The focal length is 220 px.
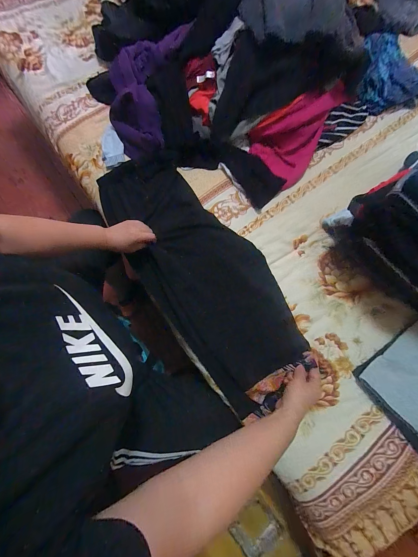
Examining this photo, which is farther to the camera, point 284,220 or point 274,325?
point 284,220

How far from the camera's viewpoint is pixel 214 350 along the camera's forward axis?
53.3 cm

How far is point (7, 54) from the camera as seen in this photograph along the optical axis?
2.395 feet

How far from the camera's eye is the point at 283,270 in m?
0.565

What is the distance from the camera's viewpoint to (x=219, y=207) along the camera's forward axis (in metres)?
0.601

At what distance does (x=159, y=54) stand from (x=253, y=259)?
2.284ft

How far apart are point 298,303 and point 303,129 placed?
47.7 centimetres

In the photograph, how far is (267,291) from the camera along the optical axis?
1.801 ft

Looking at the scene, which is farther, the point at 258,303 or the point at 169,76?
the point at 169,76

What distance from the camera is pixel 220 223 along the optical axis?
571 millimetres

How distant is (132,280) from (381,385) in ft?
1.889

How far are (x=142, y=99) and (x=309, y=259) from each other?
63.9 centimetres

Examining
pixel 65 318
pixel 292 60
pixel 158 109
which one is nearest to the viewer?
pixel 65 318

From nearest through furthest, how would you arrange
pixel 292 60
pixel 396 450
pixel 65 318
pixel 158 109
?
pixel 65 318 → pixel 396 450 → pixel 292 60 → pixel 158 109

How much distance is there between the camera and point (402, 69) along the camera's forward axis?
68.4 centimetres

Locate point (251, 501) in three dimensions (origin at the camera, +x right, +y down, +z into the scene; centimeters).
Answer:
(10.4, 56.2, 57.0)

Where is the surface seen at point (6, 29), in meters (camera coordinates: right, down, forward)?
(-0.731, -0.897, 0.768)

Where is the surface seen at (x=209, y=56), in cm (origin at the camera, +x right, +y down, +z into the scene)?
(0.0, -58.9, 59.3)

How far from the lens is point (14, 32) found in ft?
2.466

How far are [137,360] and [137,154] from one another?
1.836 ft

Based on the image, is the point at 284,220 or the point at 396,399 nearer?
the point at 396,399

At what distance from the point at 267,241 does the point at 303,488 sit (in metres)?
0.512

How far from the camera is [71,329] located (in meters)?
0.246
